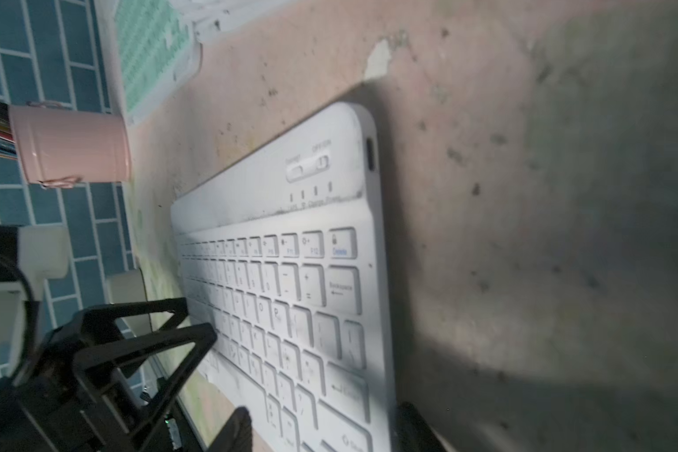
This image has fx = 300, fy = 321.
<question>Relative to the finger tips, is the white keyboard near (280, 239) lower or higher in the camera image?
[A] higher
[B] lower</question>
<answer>A</answer>
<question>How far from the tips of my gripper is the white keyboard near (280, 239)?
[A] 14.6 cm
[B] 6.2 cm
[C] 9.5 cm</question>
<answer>B</answer>
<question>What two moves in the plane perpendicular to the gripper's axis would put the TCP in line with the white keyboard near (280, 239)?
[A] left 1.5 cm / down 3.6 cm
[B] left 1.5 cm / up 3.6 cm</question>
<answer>B</answer>
